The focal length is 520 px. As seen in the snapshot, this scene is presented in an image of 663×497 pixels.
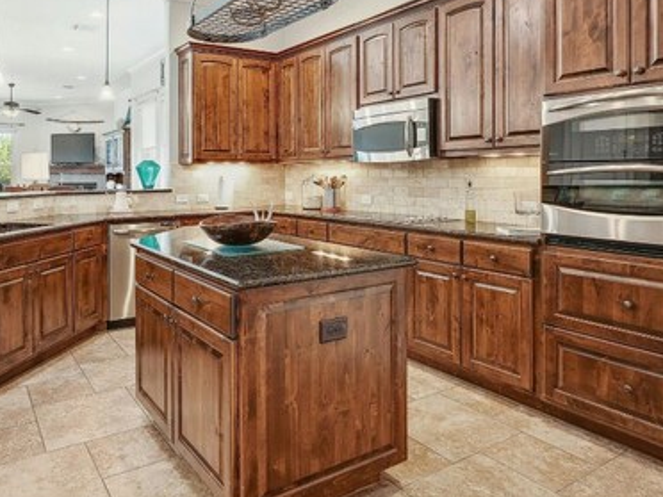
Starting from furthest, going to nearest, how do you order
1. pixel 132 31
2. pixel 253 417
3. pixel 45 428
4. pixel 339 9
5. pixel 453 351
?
pixel 132 31, pixel 339 9, pixel 453 351, pixel 45 428, pixel 253 417

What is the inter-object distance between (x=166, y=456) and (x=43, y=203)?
275 cm

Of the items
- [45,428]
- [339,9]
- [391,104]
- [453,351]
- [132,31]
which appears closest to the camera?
[45,428]

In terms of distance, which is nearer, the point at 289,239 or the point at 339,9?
the point at 289,239

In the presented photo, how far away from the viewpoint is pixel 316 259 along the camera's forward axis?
2.14 meters

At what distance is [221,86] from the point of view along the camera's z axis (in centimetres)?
490

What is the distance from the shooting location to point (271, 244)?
8.17 ft

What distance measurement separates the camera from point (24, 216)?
3.84 meters

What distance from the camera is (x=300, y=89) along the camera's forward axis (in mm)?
5067

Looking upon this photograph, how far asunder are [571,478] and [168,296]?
6.21 ft

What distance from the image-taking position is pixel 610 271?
8.86ft

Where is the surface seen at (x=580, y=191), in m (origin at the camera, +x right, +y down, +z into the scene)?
(1.20, -0.30, 2.78)

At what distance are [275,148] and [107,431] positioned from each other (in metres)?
3.46

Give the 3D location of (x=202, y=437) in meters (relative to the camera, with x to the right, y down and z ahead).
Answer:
(-0.52, 0.74, 2.03)

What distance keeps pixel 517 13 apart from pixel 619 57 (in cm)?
93

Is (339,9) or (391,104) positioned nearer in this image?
(391,104)

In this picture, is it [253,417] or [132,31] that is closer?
[253,417]

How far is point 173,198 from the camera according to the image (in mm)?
5105

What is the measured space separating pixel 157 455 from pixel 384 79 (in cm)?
319

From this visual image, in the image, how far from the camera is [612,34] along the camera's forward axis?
2.61 m

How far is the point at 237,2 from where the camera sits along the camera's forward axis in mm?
2090

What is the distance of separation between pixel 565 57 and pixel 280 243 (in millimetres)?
1729

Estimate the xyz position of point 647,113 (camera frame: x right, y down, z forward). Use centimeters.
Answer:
(138, -62, 252)
